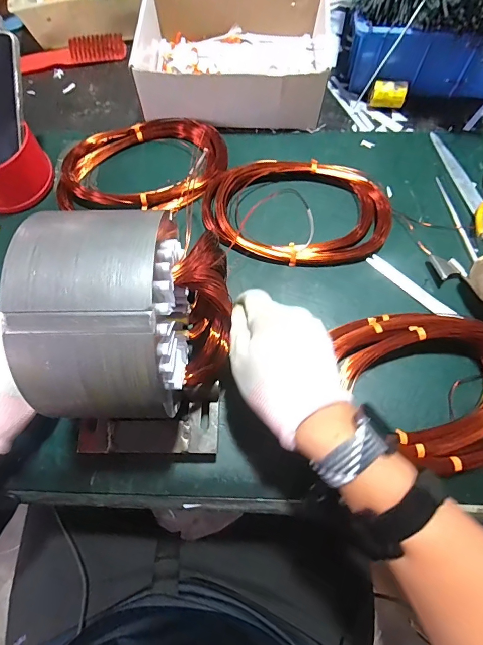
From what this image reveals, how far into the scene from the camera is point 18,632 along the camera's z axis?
405 millimetres

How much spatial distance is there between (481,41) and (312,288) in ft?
1.21

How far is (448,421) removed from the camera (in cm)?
37.3

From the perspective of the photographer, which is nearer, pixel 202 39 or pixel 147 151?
pixel 147 151

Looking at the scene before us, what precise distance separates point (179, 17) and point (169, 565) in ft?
2.48

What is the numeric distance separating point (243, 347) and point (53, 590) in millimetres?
409

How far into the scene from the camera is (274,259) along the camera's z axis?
44.2cm

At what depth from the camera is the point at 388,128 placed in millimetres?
529

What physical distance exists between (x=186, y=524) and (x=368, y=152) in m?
0.98

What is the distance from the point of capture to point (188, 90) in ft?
1.56

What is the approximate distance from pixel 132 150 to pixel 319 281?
12.32 inches

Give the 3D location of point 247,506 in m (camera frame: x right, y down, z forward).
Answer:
(0.006, 0.181, 0.349)

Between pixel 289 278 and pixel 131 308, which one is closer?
pixel 131 308

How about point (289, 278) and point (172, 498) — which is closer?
point (172, 498)

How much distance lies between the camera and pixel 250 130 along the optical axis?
1.736ft

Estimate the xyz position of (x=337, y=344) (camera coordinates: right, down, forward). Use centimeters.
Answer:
(10.0, 2.4, 38.6)

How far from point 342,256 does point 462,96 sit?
0.31 m

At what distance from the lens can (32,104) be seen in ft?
1.82

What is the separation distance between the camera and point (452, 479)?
34.4 centimetres

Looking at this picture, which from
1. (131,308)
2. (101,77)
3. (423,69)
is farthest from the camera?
(101,77)

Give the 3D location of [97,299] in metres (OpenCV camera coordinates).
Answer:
(-0.083, -0.013, 0.208)

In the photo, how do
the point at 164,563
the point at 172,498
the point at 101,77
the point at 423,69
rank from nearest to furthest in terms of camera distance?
1. the point at 172,498
2. the point at 164,563
3. the point at 423,69
4. the point at 101,77

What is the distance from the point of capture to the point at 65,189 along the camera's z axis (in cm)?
48.3
